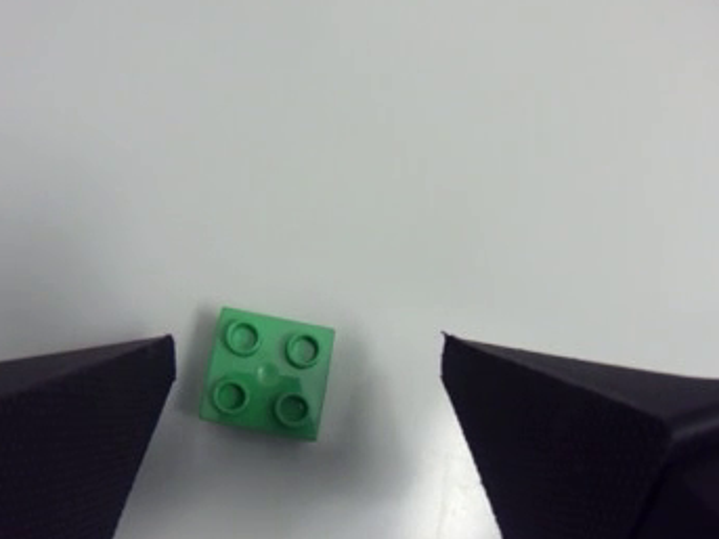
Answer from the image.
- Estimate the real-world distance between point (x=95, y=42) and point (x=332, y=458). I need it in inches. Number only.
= 7.2
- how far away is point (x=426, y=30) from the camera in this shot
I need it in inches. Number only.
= 7.6
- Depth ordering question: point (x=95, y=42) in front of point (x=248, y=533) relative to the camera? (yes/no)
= No
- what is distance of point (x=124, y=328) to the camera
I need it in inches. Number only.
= 5.3
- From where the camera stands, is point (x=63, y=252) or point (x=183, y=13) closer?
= point (x=63, y=252)
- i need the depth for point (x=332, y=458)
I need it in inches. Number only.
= 5.4
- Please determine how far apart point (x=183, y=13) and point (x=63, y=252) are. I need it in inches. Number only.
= 4.5
